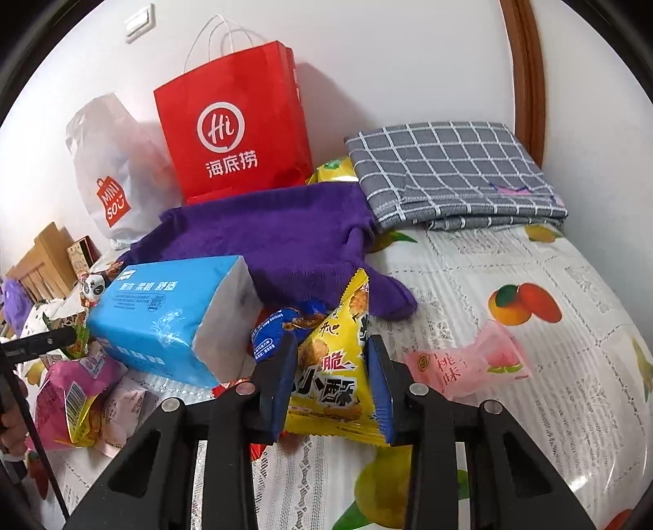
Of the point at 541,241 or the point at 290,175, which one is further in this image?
the point at 290,175

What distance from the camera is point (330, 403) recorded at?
3.81 inches

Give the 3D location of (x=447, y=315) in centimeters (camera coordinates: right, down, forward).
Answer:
(9.0, 3.0, 18.0)

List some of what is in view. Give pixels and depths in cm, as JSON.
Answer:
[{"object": "yellow triangular snack packet", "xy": [334, 366], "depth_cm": 10.3}, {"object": "dark blue packet", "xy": [277, 325], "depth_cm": 15.4}, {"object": "folded grey checked cloth", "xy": [448, 175], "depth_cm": 31.7}, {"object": "pale pink peach packet", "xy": [469, 362], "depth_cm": 13.3}]

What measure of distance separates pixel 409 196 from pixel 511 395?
234mm

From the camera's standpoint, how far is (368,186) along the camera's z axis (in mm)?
302

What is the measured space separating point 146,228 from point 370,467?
1.681ft

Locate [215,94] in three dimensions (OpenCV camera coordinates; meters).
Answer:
(-0.172, -0.271, 0.270)

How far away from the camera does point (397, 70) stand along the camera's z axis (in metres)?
0.33

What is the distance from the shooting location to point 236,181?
366mm

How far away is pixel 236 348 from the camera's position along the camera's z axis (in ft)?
0.55

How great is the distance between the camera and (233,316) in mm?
166

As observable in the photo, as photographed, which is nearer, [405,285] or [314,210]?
[405,285]

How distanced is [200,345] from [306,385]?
0.07 metres

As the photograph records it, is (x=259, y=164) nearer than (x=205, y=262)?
No

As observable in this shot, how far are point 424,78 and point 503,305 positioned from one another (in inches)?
16.90

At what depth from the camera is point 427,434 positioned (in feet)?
0.18

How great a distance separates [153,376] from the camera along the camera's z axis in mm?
161
